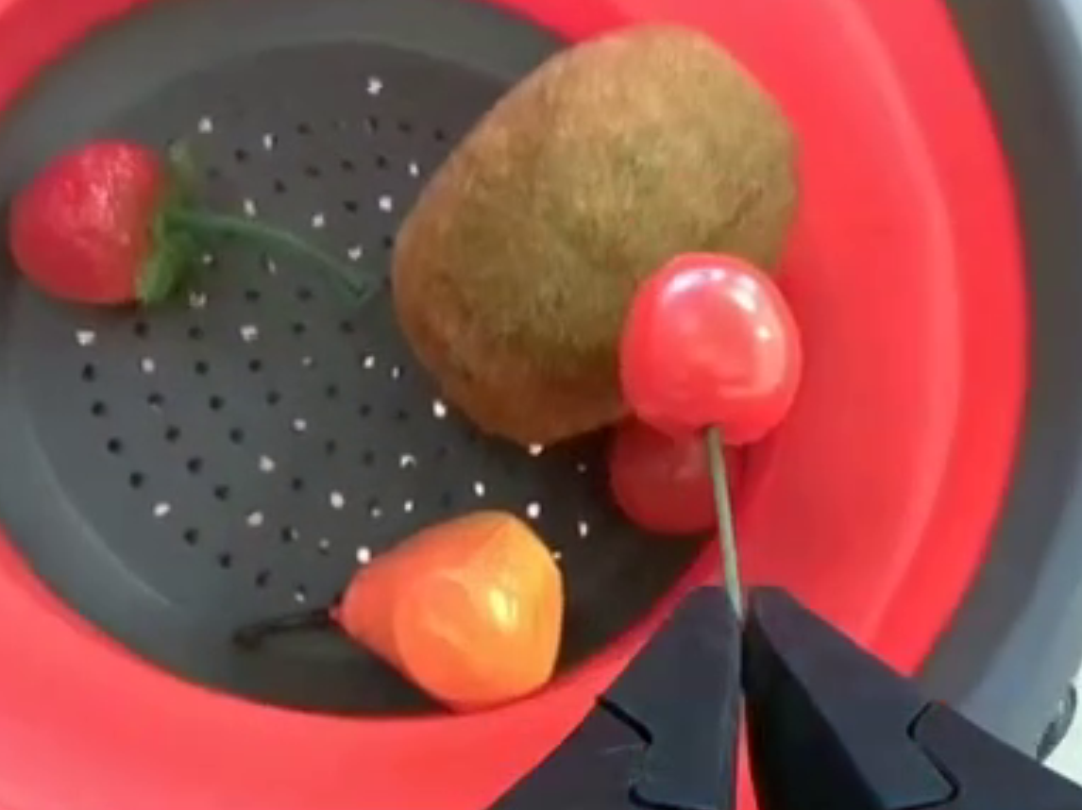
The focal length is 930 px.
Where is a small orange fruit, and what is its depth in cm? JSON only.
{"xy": [463, 604], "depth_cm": 14.2}
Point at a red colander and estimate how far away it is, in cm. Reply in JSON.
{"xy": [987, 312], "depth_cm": 14.8}
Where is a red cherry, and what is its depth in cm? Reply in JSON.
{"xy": [709, 344], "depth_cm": 11.2}
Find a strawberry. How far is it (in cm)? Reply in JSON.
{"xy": [83, 216], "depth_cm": 14.1}
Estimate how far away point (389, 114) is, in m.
0.171
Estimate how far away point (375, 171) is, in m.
0.169
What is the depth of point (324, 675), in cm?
15.4
